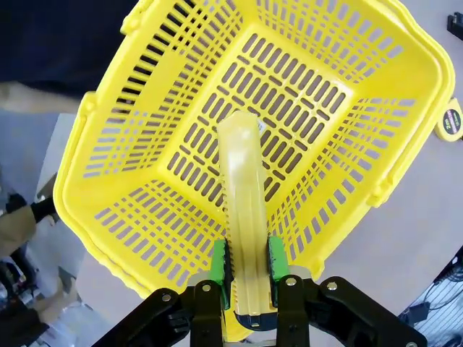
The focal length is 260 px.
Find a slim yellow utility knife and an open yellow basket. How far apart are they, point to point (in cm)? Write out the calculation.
Slim yellow utility knife: at (244, 217), depth ~ 13.4 cm
Open yellow basket: at (145, 217), depth ~ 32.1 cm
Offset across the image ~ 12.0 cm
Depth offset = 32.1 - 13.4 = 18.7 cm
Distance = sqrt(offset across the image**2 + depth offset**2) = sqrt(12.0**2 + 18.7**2) = 22.2 cm
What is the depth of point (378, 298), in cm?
38.9
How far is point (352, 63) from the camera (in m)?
0.265
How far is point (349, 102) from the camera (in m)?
0.334
